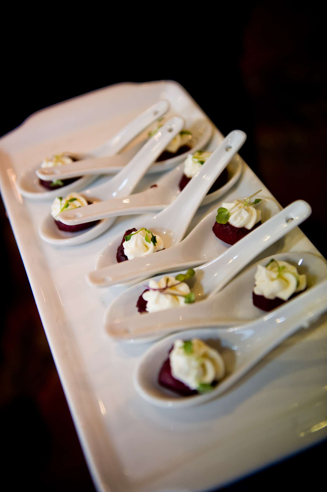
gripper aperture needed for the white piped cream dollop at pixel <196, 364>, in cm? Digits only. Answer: 3
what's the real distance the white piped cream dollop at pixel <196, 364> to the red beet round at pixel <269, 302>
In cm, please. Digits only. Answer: 6
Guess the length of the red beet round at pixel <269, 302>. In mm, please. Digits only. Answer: 28
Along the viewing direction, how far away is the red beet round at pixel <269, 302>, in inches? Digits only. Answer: 9
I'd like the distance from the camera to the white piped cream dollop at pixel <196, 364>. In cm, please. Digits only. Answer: 21
